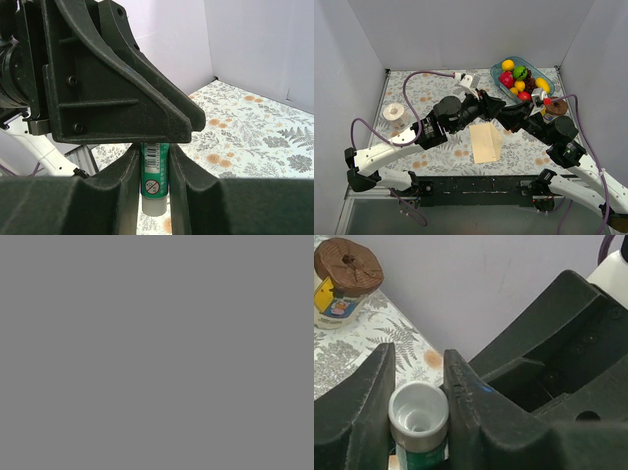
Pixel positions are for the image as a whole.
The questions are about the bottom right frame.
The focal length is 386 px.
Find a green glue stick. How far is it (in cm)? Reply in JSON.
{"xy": [418, 416], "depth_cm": 11.9}
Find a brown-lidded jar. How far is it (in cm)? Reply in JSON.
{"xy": [340, 279], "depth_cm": 57.7}
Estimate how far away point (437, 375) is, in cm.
72.9
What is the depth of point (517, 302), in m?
0.669
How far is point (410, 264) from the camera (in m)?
0.759
